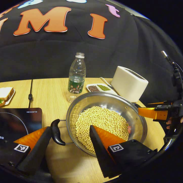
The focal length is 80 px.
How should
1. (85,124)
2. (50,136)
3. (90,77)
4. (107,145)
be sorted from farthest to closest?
1. (90,77)
2. (85,124)
3. (50,136)
4. (107,145)

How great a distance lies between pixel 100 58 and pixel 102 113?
0.462 metres

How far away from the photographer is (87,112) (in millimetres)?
283

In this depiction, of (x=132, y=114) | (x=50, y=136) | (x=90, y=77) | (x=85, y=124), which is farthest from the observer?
(x=90, y=77)

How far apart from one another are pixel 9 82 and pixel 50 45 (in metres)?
0.393

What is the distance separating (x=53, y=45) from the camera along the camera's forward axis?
0.365 m

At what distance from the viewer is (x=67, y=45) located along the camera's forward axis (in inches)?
16.00

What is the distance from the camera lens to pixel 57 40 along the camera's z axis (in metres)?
0.355

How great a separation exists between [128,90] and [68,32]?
0.505 metres

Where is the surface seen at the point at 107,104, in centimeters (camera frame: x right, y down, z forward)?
(6.9, 5.8, 33.1)

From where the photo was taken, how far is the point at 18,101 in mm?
245

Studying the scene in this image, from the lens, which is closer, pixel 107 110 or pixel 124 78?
pixel 107 110

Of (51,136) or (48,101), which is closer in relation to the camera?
(51,136)

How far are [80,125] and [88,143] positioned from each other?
71 millimetres

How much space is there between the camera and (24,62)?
0.340 metres

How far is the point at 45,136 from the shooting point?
0.094 meters

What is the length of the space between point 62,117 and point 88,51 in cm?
48.6

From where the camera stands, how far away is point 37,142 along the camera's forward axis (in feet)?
0.222

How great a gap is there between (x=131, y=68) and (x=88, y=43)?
1.997 feet

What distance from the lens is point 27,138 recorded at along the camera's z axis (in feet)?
0.219

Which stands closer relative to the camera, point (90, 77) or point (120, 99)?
point (120, 99)

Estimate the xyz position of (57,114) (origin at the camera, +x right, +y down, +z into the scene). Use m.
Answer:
(-0.125, 0.100, 0.274)

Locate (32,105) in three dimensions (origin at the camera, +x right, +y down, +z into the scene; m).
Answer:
(-0.239, 0.067, 0.264)
